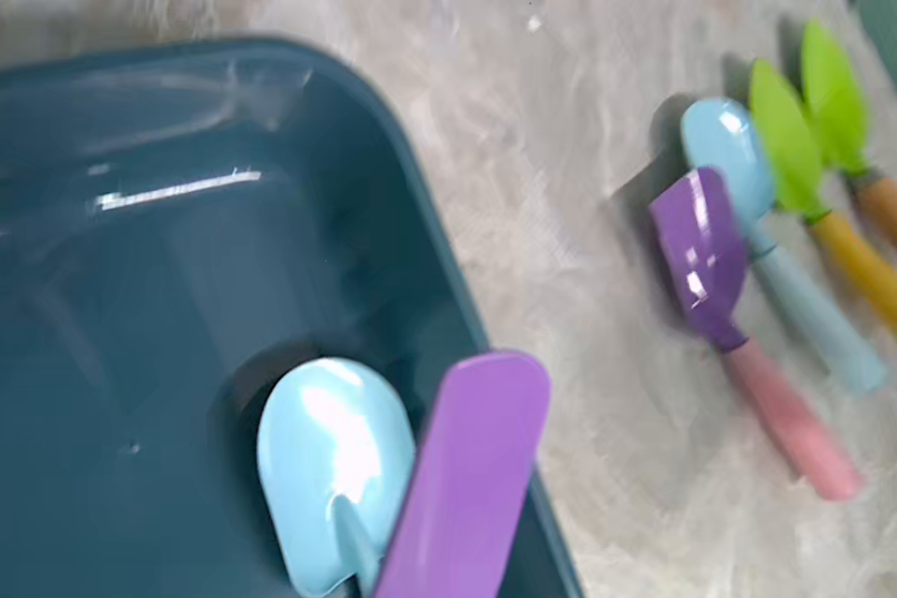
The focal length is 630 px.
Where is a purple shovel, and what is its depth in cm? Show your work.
Position in the image: (696, 223)
Edges: (675, 183), (819, 496)
Span in pixels = √((819 - 675)² + (496 - 183)²) = 345 px
Actual span ≈ 19.1 cm
Distance from the camera = focal length · actual span / span in pixels = 630 · 19.1 / 345 = 34.9 cm
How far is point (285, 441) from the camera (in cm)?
24.3
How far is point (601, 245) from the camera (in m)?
0.345
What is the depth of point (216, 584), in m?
0.241
